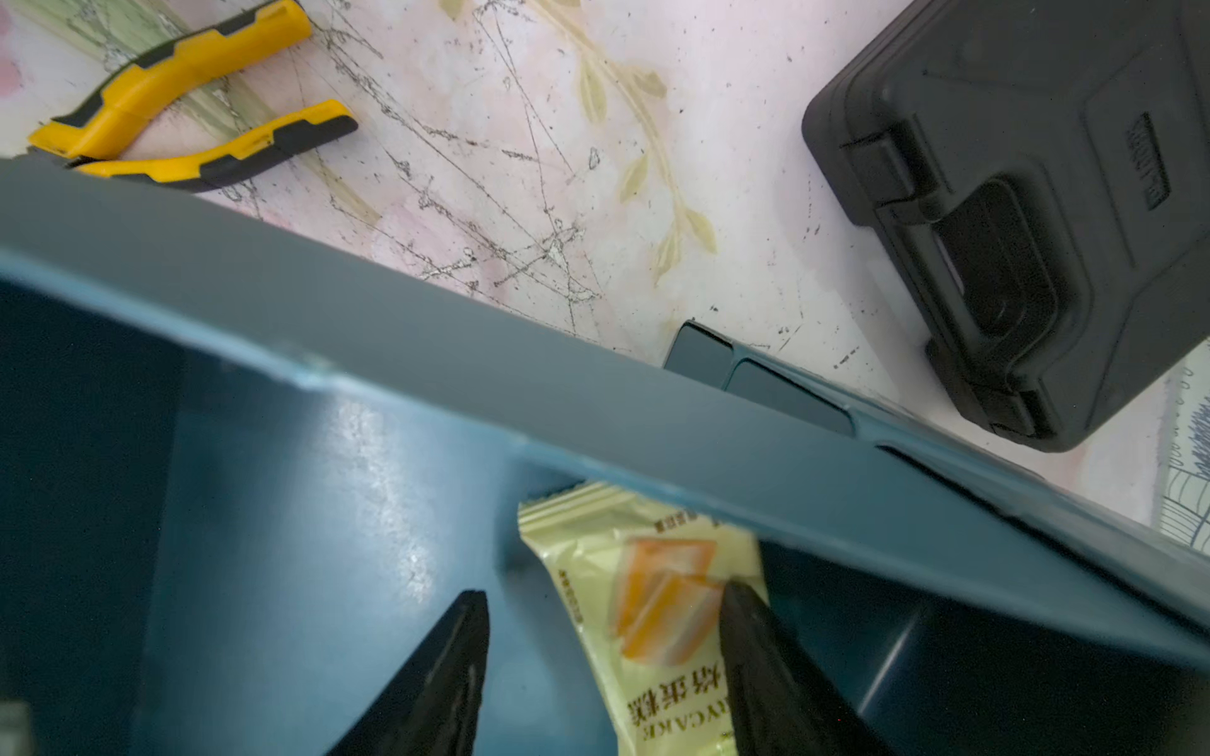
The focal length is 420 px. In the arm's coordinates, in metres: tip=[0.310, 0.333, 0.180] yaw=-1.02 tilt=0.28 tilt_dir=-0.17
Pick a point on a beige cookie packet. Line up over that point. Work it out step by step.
Beige cookie packet: at (640, 562)
Where the gripper would land: (601, 614)
Error right in the image ≈ 0.009 m
Error up in the image ≈ 0.012 m
Image right, in the arm's axes = (cos(yaw), sin(yaw)) = (cos(-1.02), sin(-1.02)) = (0.523, -0.852)
Image up, in the arm's axes = (-sin(yaw), cos(yaw)) = (0.852, 0.523)
Move = error right × image right + error up × image up = 0.009 × (0.523, -0.852) + 0.012 × (0.852, 0.523) = (0.015, -0.001) m
Target = tip + move = (0.310, 0.333) + (0.015, -0.001) = (0.325, 0.332) m
Distance to move = √(0.015² + (-0.001)²) = 0.015 m
Lined up already (within 0.02 m)? 0.015 < 0.02, so yes
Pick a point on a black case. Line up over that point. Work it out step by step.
Black case: at (1006, 135)
Where the gripper would land: (601, 614)
Error right in the image ≈ 0.195 m
Error up in the image ≈ 0.121 m
Image right, in the arm's axes = (cos(yaw), sin(yaw)) = (cos(-1.02), sin(-1.02)) = (0.523, -0.852)
Image up, in the arm's axes = (-sin(yaw), cos(yaw)) = (0.852, 0.523)
Move = error right × image right + error up × image up = 0.195 × (0.523, -0.852) + 0.121 × (0.852, 0.523) = (0.205, -0.103) m
Target = tip + move = (0.310, 0.333) + (0.205, -0.103) = (0.515, 0.230) m
Distance to move = √(0.205² + (-0.103)²) = 0.229 m
Lined up already (within 0.02 m)? 0.229 ≥ 0.02, so no
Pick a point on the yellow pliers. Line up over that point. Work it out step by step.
Yellow pliers: at (149, 96)
Where the gripper would land: (601, 614)
Error right in the image ≈ -0.169 m
Error up in the image ≈ 0.133 m
Image right, in the arm's axes = (cos(yaw), sin(yaw)) = (cos(-1.02), sin(-1.02)) = (0.523, -0.852)
Image up, in the arm's axes = (-sin(yaw), cos(yaw)) = (0.852, 0.523)
Move = error right × image right + error up × image up = -0.169 × (0.523, -0.852) + 0.133 × (0.852, 0.523) = (0.025, 0.214) m
Target = tip + move = (0.310, 0.333) + (0.025, 0.214) = (0.335, 0.547) m
Distance to move = √(0.025² + 0.214²) = 0.215 m
Lined up already (within 0.02 m)? 0.215 ≥ 0.02, so no
